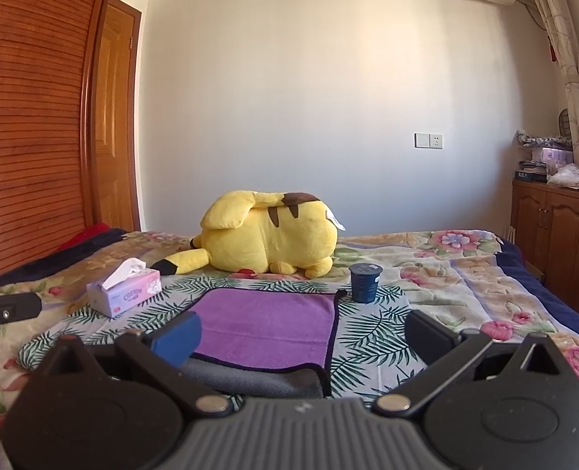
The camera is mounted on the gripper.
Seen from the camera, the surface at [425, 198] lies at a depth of 162 centimeters.
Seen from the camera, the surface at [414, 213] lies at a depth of 166 centimeters.
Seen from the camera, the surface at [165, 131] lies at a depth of 184 centimeters.
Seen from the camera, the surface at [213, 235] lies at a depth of 79 centimeters.
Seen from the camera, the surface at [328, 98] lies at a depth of 161 centimeters.
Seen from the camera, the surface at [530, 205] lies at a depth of 128 centimeters.
